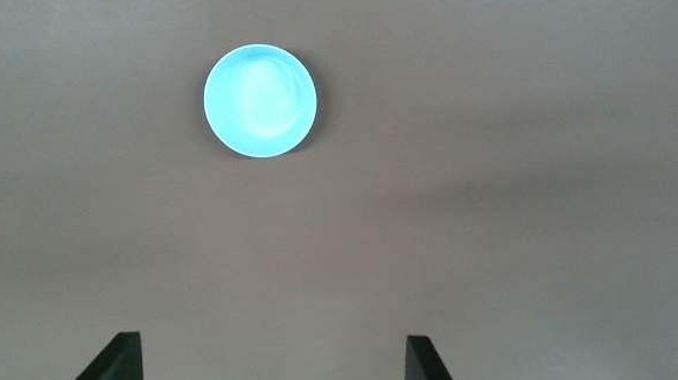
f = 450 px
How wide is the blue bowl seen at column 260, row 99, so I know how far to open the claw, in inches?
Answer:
4.8 in
